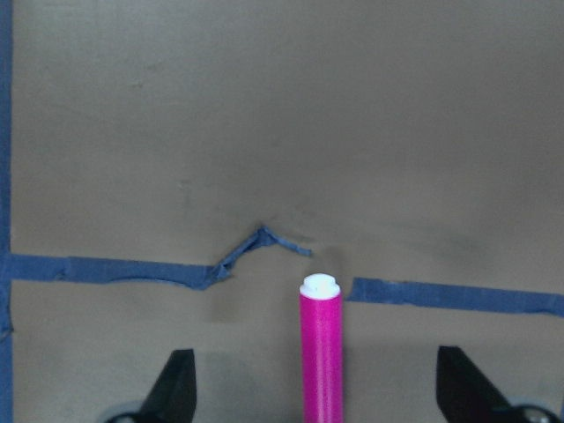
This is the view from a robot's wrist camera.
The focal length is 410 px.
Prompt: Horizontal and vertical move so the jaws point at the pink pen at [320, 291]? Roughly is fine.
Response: right: 0 centimeters, up: 3 centimeters

